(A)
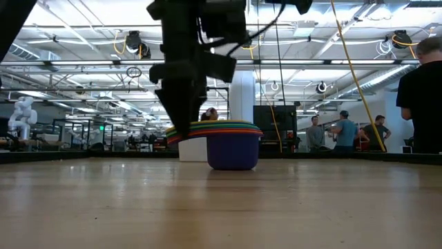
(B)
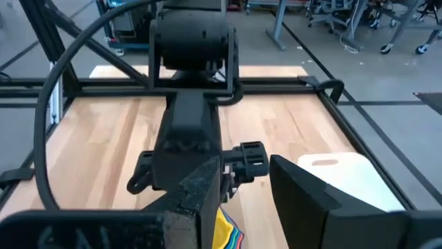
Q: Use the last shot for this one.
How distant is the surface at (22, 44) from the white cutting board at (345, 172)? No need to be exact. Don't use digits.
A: One hundred forty-two inches.
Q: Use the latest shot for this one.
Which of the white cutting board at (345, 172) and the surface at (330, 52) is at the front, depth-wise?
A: The white cutting board at (345, 172).
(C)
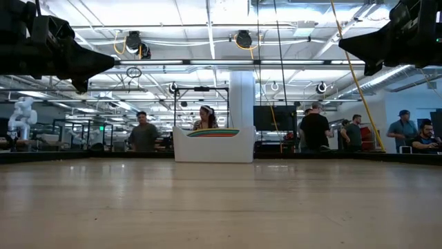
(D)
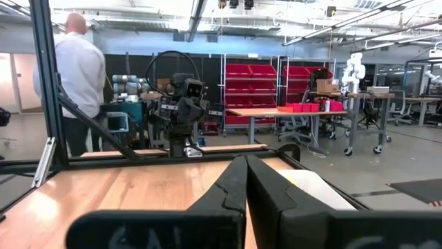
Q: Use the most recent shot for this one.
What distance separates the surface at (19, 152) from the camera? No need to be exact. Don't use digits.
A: One hundred thirty-one inches.
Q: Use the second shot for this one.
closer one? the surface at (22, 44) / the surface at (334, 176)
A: The surface at (334, 176).
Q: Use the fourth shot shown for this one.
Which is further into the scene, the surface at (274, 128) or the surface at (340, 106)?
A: The surface at (274, 128).
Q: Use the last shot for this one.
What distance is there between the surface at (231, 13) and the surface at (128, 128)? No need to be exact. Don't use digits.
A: One hundred thirty-six inches.
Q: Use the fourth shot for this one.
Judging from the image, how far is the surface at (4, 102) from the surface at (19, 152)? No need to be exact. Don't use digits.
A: Seventy-nine inches.
